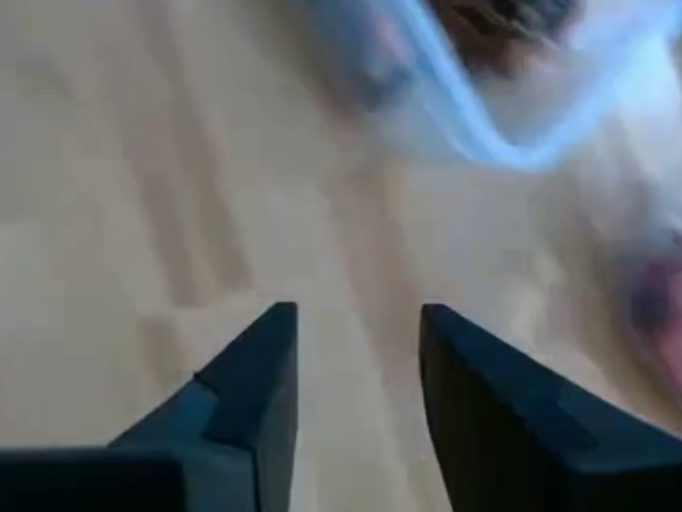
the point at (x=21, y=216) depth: 177 millimeters
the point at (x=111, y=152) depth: 196 millimeters
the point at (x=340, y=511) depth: 227 millimeters
